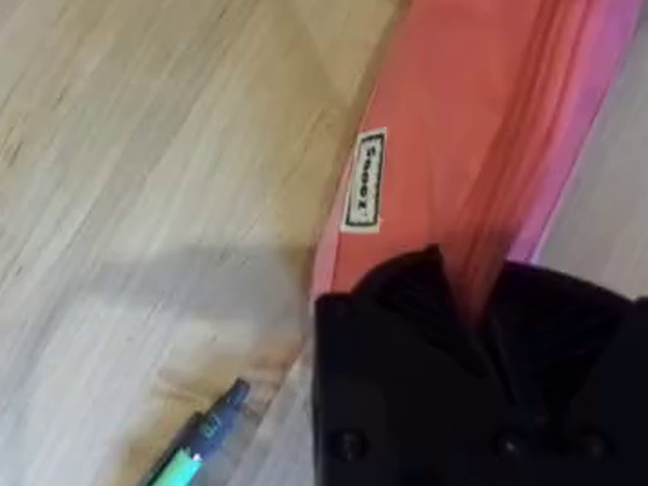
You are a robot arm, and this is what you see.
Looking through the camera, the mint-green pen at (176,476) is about 9.8 inches away.
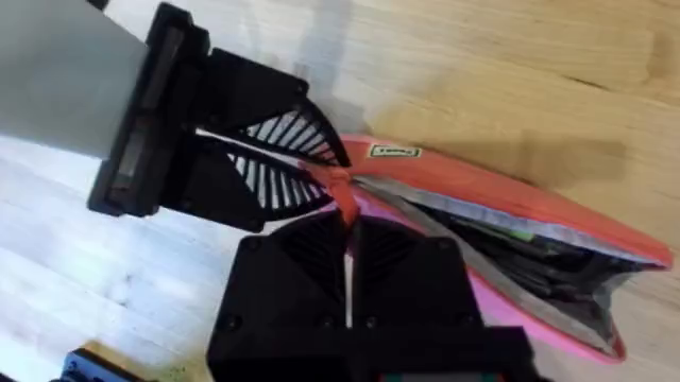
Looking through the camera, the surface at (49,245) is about 15.8 inches away.
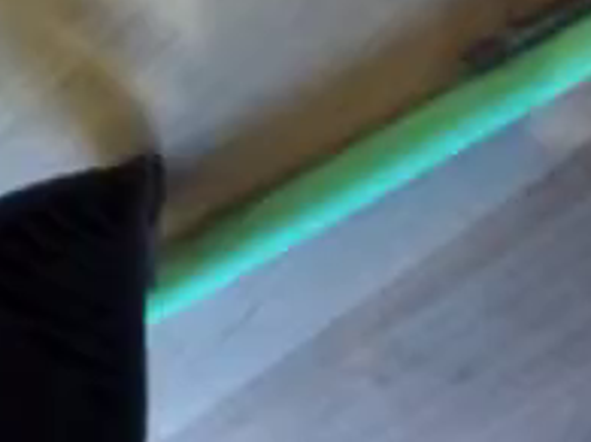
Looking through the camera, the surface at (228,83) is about 7.8 inches away.
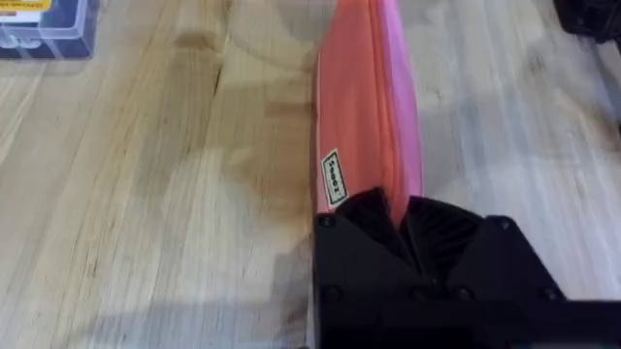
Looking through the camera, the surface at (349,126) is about 8.3 inches away.
